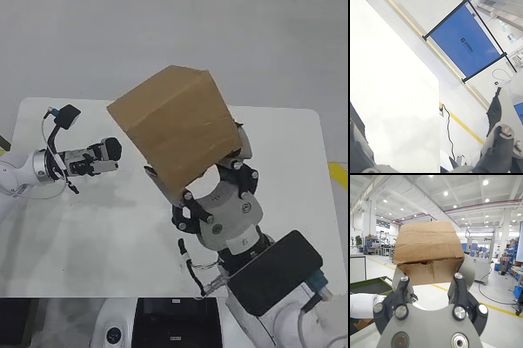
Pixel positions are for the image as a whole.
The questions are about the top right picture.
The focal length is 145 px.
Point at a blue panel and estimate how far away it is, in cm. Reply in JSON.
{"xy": [452, 36], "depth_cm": 306.7}
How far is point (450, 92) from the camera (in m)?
2.619
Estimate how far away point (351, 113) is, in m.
0.088
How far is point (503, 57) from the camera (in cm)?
319.0
